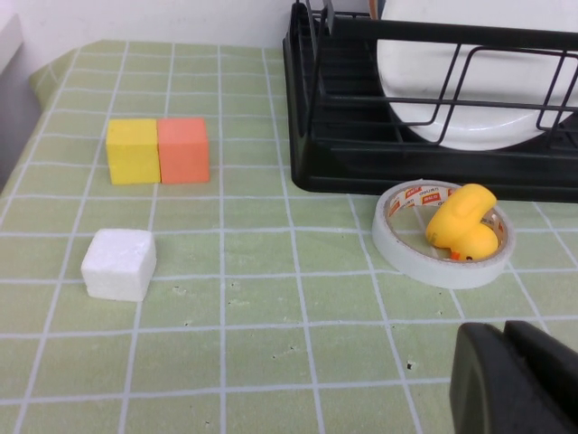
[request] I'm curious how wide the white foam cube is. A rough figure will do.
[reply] About 44 millimeters
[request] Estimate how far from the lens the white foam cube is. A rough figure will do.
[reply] About 328 millimeters
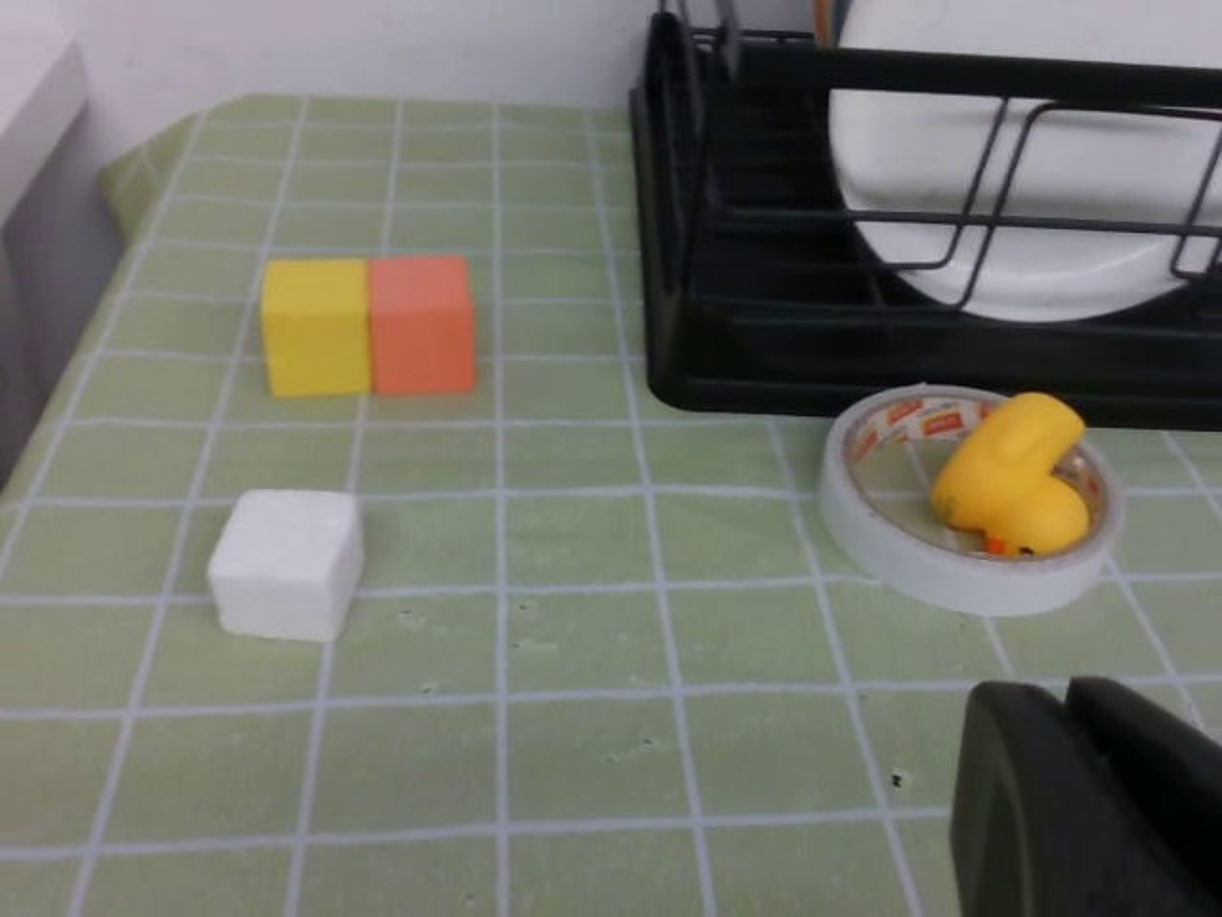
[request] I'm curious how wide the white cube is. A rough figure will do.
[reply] About 45 millimeters
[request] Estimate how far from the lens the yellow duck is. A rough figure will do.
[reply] About 370 millimeters
